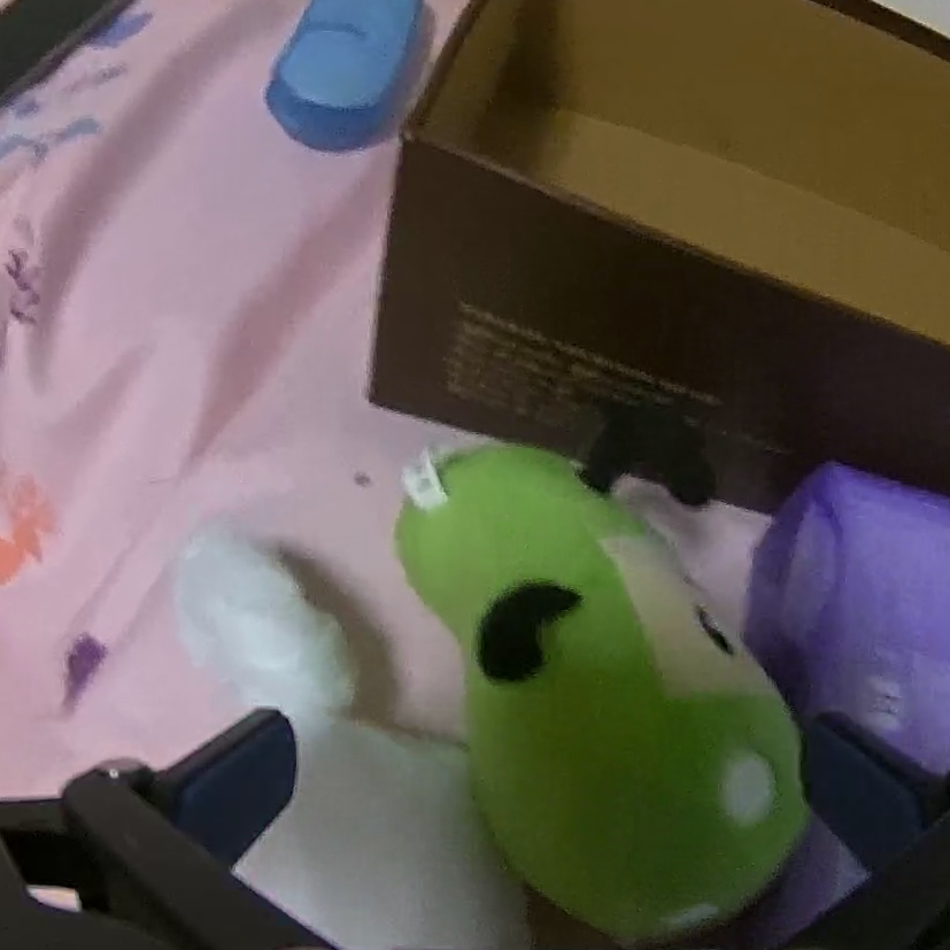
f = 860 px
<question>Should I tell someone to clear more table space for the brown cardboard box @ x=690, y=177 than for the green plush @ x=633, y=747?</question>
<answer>yes</answer>
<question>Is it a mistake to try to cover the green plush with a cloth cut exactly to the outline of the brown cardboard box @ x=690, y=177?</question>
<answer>no</answer>
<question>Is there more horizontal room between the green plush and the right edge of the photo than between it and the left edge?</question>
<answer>no</answer>
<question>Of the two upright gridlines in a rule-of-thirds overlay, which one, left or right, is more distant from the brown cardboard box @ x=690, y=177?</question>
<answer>left</answer>
